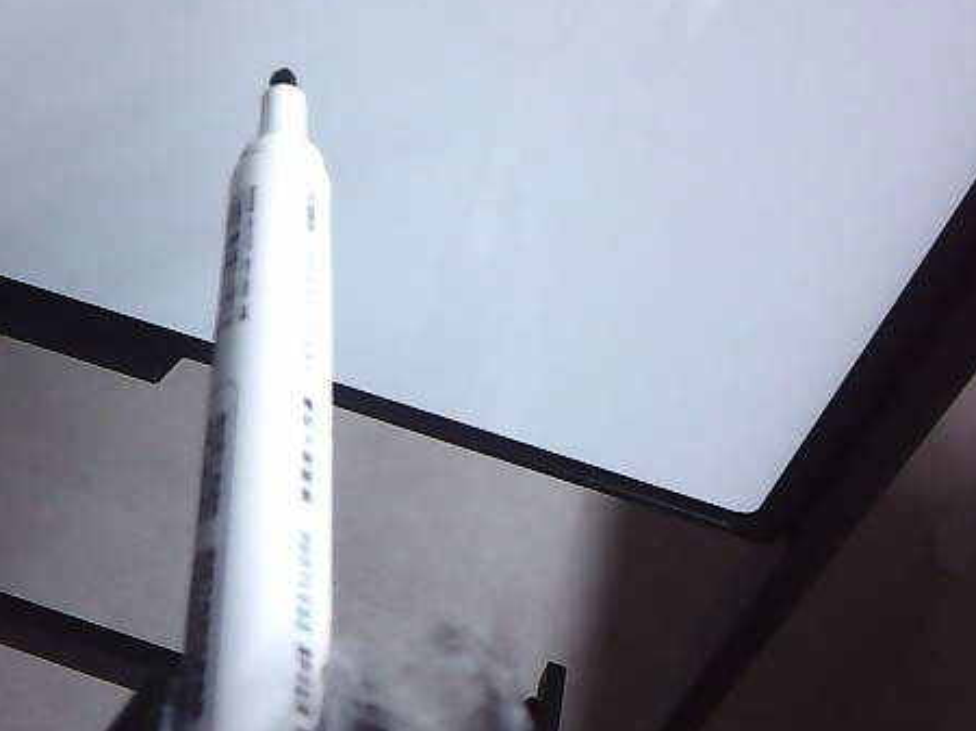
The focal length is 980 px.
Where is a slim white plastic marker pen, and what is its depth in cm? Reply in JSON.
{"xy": [261, 573], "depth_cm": 9.7}
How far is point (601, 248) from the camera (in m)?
0.431
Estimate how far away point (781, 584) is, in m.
0.505
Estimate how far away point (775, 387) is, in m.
0.449
